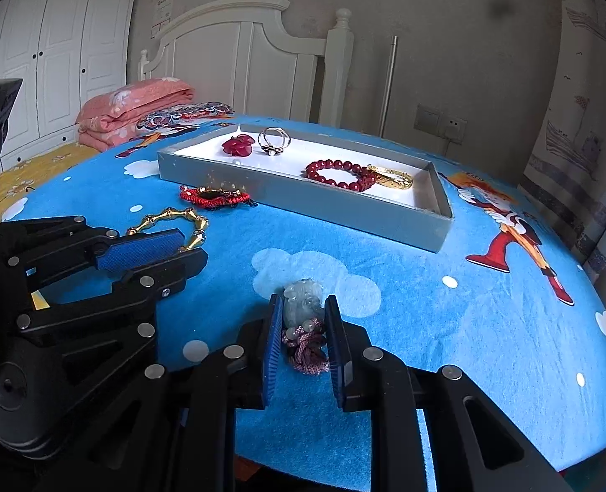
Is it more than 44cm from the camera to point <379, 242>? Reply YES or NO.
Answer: NO
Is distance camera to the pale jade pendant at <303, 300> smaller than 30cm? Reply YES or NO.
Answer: YES
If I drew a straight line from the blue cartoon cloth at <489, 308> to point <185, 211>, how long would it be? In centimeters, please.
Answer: 25
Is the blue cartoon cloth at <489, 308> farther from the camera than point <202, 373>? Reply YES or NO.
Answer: YES
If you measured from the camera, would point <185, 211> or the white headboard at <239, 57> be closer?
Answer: point <185, 211>
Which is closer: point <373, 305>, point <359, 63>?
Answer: point <373, 305>
